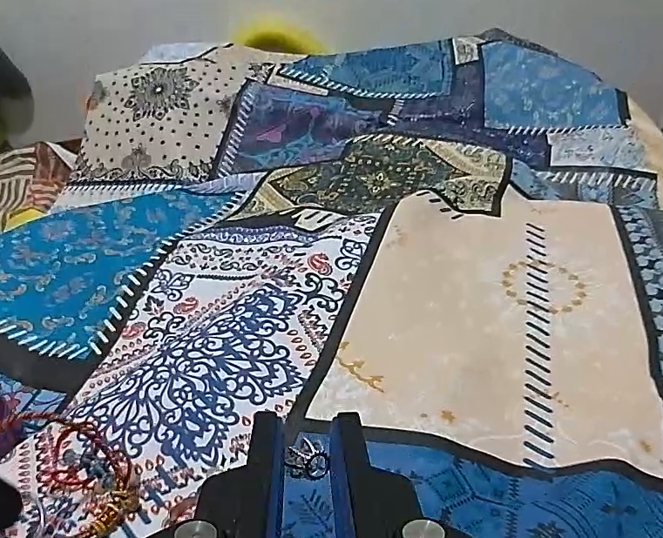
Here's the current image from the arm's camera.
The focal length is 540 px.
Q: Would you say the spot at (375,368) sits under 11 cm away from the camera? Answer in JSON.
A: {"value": false}
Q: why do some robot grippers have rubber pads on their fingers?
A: the rubber adds friction, so things are less likely to slip or get scratched.
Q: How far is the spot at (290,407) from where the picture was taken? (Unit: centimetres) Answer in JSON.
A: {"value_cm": 22.4}
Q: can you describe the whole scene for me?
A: a rumpled cover with a patchwork design fills most of the view, mixing blue, cream, white and olive patches with paisley and floral prints. a black gripper reaches in from the bottom with a small silvery object by its jaws, and a tangle of red and yellow stringy things lies at the lower left. behind the cover there's a plain grey wall and something bright yellow peeking out.
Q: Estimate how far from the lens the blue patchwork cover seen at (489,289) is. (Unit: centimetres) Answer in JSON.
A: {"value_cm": 30.8}
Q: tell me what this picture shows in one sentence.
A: a dark two-jawed gripper is over a patchwork-patterned cover, with a small silvery item by its jaws and some colourful cords or beads off to the left.
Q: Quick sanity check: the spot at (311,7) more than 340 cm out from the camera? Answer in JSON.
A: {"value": false}
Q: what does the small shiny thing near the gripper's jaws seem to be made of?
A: it looks like it's made of silvery metal.
